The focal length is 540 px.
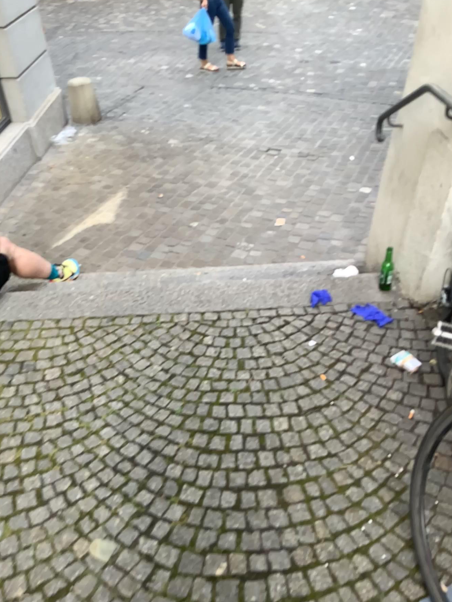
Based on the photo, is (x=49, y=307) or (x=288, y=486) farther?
(x=49, y=307)

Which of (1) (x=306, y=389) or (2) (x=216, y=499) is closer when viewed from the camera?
(2) (x=216, y=499)

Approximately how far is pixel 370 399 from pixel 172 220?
2.52 m

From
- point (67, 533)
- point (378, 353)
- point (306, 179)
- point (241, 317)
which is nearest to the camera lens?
point (67, 533)

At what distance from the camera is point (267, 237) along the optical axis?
3.87 meters

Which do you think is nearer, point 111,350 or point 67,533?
point 67,533

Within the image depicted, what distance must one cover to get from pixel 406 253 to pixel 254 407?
1.03m

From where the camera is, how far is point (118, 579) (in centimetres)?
147

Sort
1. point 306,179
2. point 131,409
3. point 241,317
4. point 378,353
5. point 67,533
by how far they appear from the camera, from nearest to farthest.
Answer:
point 67,533
point 131,409
point 378,353
point 241,317
point 306,179

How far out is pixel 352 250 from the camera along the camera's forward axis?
145 inches

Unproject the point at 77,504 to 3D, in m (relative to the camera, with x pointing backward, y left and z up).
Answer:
(-1.67, 0.46, -0.63)

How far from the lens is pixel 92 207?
14.2ft

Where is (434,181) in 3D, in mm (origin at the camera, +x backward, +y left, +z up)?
(-2197, -846, 485)

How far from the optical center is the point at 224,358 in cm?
223

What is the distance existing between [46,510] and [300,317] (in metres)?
1.31

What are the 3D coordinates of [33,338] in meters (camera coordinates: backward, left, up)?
(-2.38, 0.85, -0.16)

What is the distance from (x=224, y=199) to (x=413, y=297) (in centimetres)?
232

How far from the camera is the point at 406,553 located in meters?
1.51

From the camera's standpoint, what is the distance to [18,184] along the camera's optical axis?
4.75m

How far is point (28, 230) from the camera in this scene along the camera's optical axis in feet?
13.0

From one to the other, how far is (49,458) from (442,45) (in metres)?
2.19

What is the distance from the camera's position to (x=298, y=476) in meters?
1.73

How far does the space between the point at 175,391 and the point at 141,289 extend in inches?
28.8
